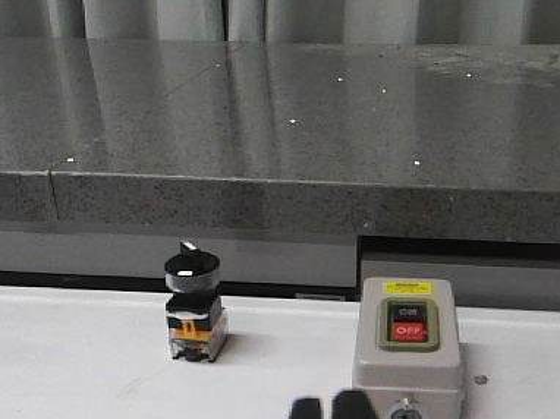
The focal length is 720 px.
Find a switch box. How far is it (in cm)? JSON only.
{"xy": [408, 356], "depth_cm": 38.4}
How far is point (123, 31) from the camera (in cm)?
113.1
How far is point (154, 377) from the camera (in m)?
0.456
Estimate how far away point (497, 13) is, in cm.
107.4
